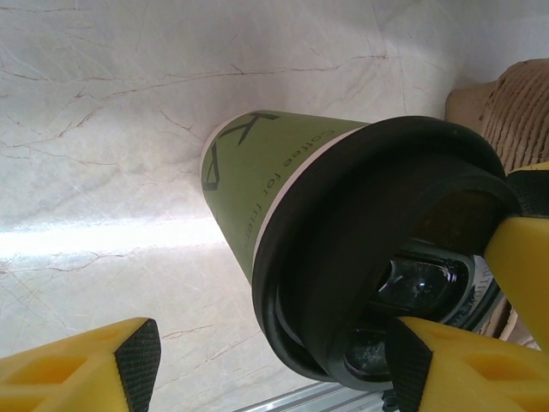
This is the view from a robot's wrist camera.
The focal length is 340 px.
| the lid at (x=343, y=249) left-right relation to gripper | Right |
